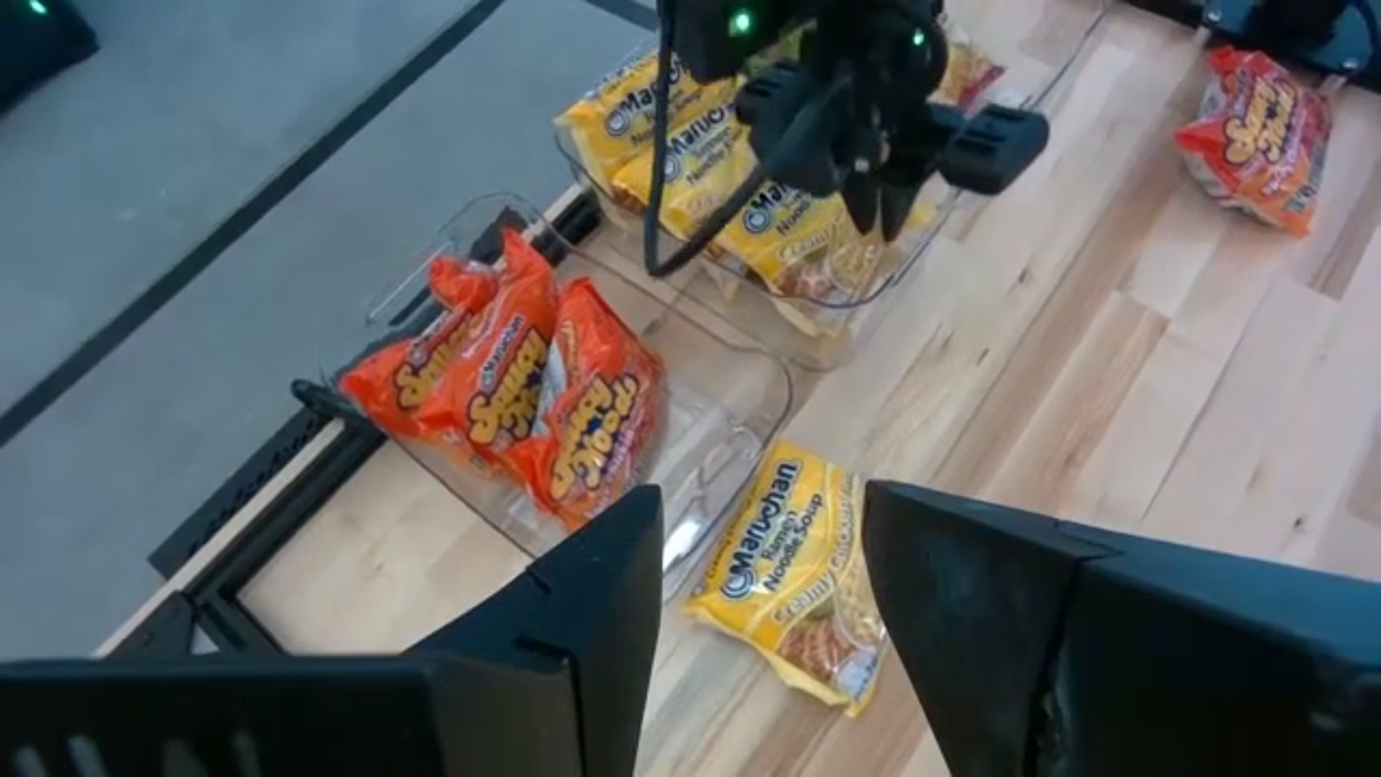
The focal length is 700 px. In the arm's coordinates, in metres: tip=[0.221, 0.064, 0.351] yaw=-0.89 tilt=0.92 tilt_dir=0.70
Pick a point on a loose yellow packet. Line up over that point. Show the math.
Loose yellow packet: pixel (786, 570)
Where the gripper would land: (730, 751)
Error right in the picture: about 0.033 m
Error up in the picture: about 0.087 m
Picture right, in the arm's axes = (cos(yaw), sin(yaw)) = (cos(-0.89), sin(-0.89)) = (0.629, -0.777)
Picture up, in the arm's axes = (-sin(yaw), cos(yaw)) = (0.777, 0.629)
Move = error right * picture right + error up * picture up = 0.033 * (0.629, -0.777) + 0.087 * (0.777, 0.629) = (0.088, 0.029) m
New position = tip + move = (0.221, 0.064) + (0.088, 0.029) = (0.309, 0.093) m
Length of the move = sqrt(0.088^2 + 0.029^2) = 0.093 m
Lined up to begin with (within 0.02 m)? 0.093 >= 0.02, so no
